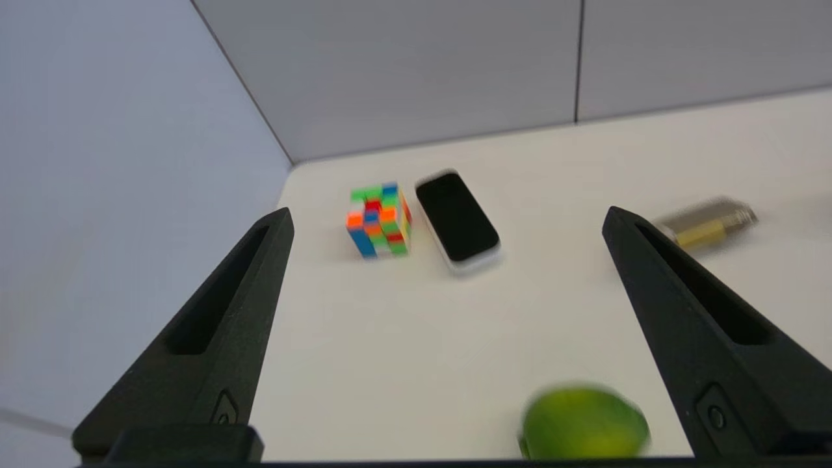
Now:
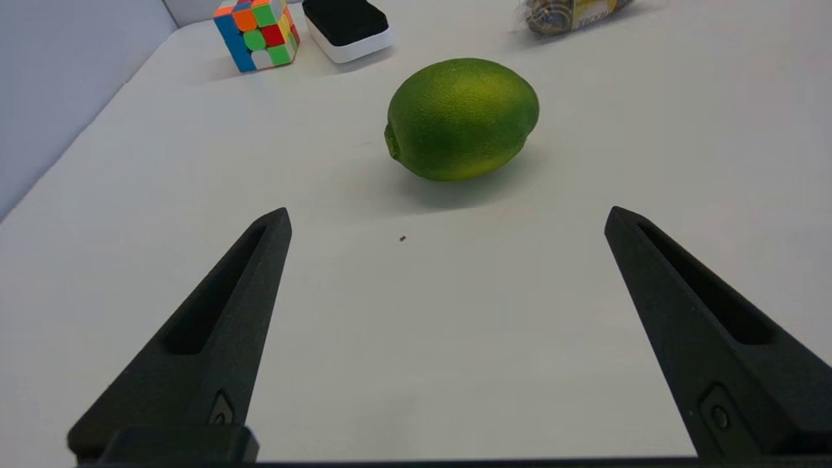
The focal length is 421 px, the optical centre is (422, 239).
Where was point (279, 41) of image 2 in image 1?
[399, 238]
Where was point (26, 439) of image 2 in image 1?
out of view
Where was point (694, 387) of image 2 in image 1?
on the gripper
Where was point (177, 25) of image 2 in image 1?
[292, 163]
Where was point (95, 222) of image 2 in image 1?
[271, 436]
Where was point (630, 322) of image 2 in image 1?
out of view
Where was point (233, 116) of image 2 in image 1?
[364, 320]
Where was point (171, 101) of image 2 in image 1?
[305, 281]
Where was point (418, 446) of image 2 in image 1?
out of view
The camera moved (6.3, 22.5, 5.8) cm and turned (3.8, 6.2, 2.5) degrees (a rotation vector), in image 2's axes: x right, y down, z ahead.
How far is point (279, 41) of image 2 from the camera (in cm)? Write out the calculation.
Same point in image 1: (399, 238)
Lens distortion: small
Corrected for the turn = (399, 238) rotated by (-3.8, -6.2, -2.5) degrees = (353, 268)
Parallax in y = 268 - 41 = 227 px
Pixels from centre = 268 - 239 = 29 px
Depth = (focal length * move down - pixels from centre * move ahead) / parallax = (421 * 22.5 - 29 * 5.8) / 227 = (9472.5 - 168.2) / 227 = 9304.3 / 227 = 41.0 cm
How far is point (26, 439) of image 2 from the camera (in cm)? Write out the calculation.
Same point in image 1: out of view, so can't triangulate
Depth by eye ~ 19.2 cm
